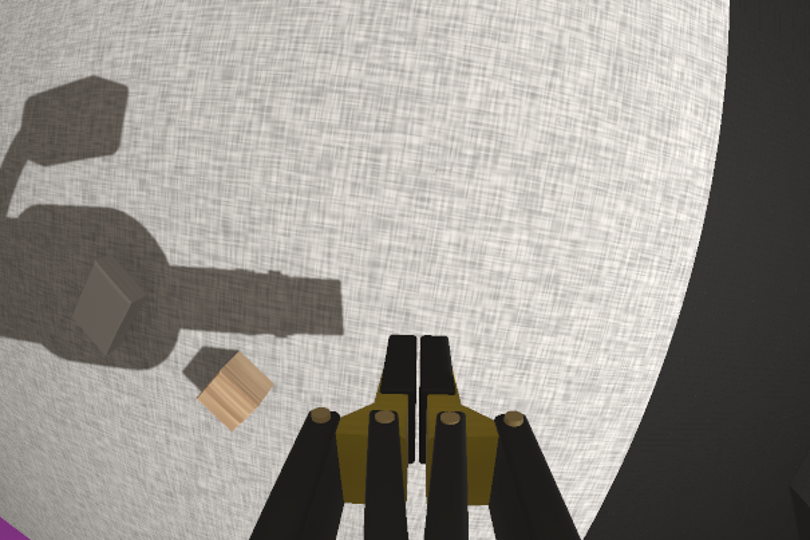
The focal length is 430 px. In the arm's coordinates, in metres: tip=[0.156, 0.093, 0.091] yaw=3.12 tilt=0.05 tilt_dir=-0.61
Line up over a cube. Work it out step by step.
Cube: at (236, 391)
Going straight down, the gripper lands at: (423, 314)
Gap right in the picture ≈ -0.088 m
Gap up in the picture ≈ -0.036 m
Picture right, in the arm's axes = (cos(yaw), sin(yaw)) = (cos(3.12), sin(3.12)) = (-1.000, 0.022)
Picture up, in the arm's axes = (-sin(yaw), cos(yaw)) = (-0.022, -1.000)
Move = gap right * picture right + gap up * picture up = -0.088 * (-1.000, 0.022) + (-0.036) * (-0.022, -1.000) = (0.089, 0.034) m
Target = tip + move = (0.156, 0.093) + (0.089, 0.034) = (0.245, 0.127) m
Distance to move = sqrt(0.089^2 + 0.034^2) = 0.095 m
Already lined up (within 0.02 m)? 0.095 >= 0.02, so no
